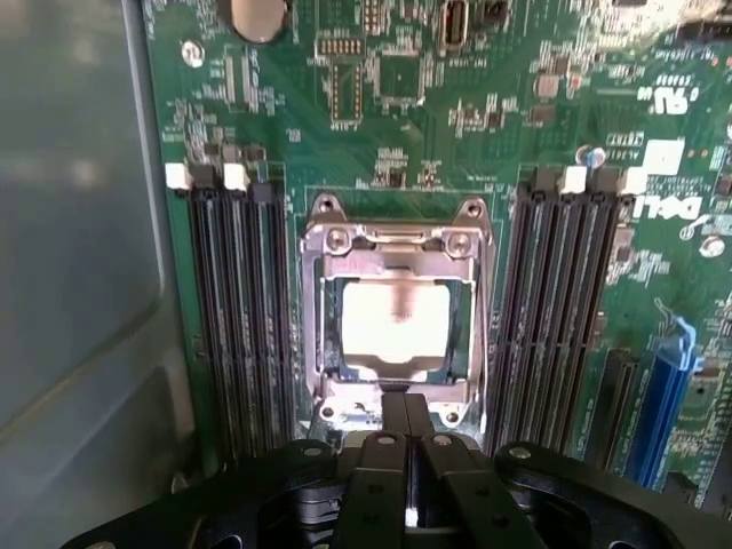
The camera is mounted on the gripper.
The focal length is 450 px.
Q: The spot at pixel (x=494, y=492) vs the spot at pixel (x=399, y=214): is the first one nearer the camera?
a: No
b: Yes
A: b
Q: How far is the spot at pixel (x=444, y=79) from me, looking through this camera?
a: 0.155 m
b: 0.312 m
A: a
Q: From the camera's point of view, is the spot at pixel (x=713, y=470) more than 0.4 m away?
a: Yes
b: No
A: b
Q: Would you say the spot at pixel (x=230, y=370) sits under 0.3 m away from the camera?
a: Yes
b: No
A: a
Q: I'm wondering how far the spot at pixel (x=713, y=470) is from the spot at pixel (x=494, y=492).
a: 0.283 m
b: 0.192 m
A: b
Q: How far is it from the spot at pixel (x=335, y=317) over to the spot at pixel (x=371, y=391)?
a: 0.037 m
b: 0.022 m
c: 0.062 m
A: a
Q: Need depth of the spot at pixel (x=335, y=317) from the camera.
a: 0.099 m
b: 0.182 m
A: b
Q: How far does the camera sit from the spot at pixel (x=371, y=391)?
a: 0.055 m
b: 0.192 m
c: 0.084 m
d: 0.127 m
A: b
